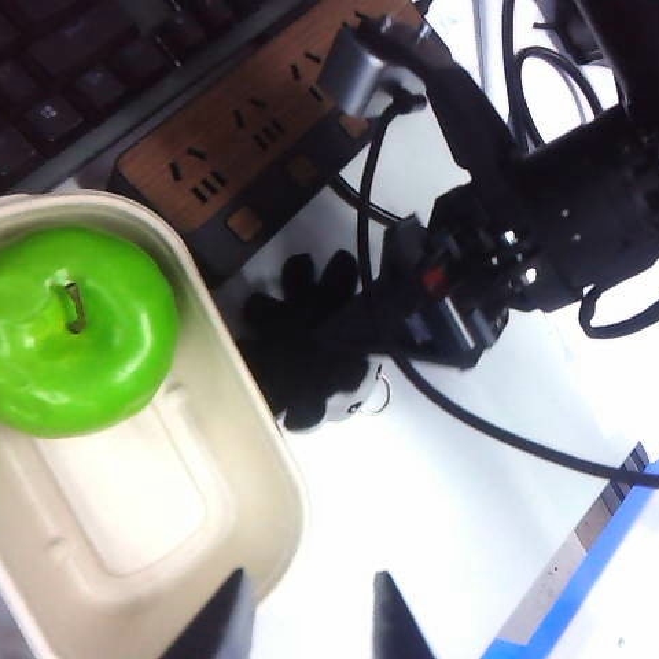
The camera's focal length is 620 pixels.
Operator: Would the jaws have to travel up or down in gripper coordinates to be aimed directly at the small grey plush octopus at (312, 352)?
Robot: Go down.
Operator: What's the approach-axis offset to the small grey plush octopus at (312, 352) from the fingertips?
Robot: Something like 183mm.
